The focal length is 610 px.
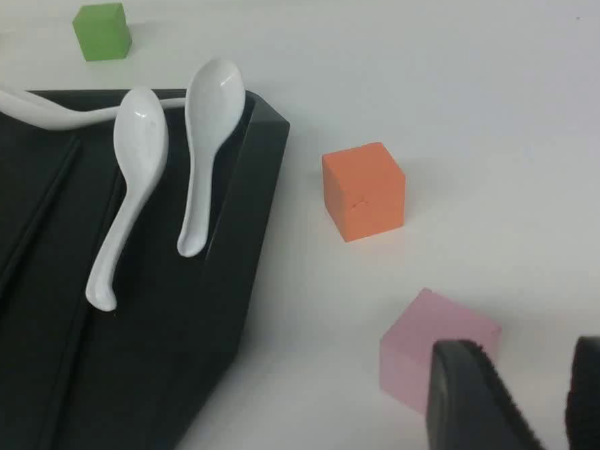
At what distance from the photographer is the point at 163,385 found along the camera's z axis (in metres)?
0.255

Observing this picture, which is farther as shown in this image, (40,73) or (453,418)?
(40,73)

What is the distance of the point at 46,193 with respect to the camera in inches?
14.08

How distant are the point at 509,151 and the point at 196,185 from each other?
17.6 centimetres

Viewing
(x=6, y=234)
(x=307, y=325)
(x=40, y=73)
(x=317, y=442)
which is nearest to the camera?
(x=317, y=442)

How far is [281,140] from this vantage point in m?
0.341

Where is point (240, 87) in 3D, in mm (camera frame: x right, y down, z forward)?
(-39, -89, 394)

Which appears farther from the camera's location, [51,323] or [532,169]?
[532,169]

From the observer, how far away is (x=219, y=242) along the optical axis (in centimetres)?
28.9

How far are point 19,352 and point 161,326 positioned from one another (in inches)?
2.61

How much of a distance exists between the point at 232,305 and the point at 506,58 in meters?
0.278

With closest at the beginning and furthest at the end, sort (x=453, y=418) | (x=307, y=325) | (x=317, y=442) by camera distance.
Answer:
(x=453, y=418) → (x=317, y=442) → (x=307, y=325)

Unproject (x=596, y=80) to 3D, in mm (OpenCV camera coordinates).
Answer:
(184, -90, 395)

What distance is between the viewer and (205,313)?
0.259 metres

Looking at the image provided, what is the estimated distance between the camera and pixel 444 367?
10.6cm

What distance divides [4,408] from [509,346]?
21.3cm

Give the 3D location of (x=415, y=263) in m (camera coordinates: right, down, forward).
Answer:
(0.055, 0.019, 0.297)

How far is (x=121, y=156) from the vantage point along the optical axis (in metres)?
0.362

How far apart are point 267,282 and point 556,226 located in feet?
0.470

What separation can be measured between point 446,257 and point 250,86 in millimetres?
206

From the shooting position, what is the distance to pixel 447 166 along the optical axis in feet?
1.142

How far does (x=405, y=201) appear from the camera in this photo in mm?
329

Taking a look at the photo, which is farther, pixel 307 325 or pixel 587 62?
pixel 587 62
